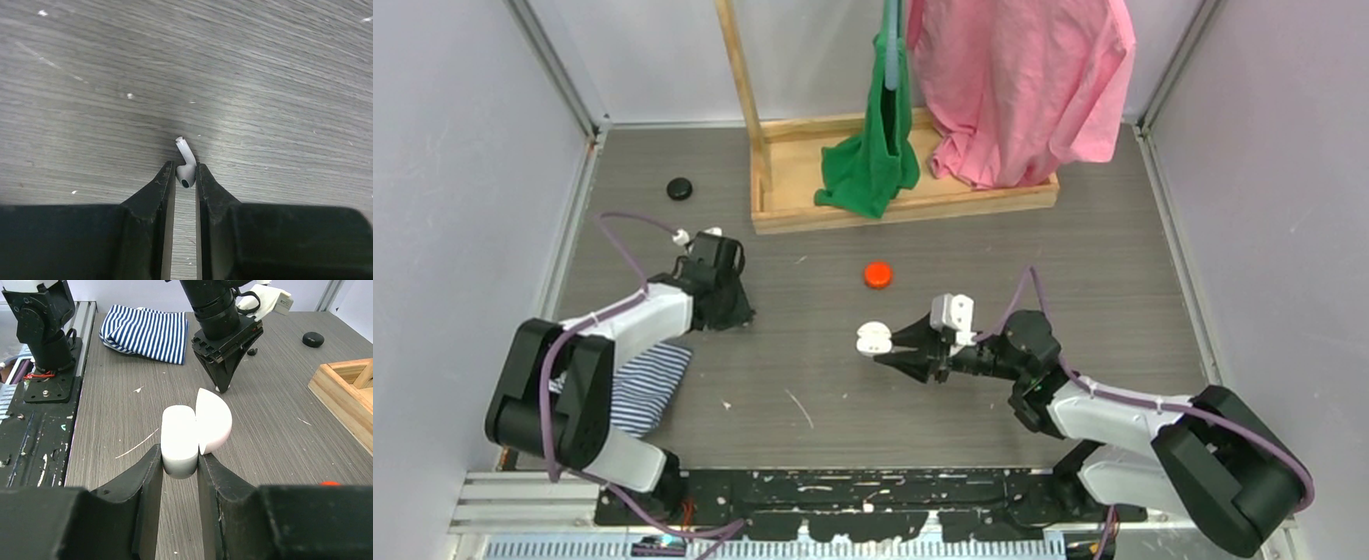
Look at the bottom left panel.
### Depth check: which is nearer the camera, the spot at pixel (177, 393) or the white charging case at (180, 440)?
That's the white charging case at (180, 440).

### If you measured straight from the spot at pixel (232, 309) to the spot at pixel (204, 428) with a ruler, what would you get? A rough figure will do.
I get 25 centimeters.

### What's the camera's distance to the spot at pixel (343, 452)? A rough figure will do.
Roughly 35 centimeters from the viewpoint.

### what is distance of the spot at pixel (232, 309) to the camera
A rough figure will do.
Roughly 31 centimeters.

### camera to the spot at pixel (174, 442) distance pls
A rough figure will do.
Its depth is about 12 centimeters.

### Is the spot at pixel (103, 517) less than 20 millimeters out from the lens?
No.

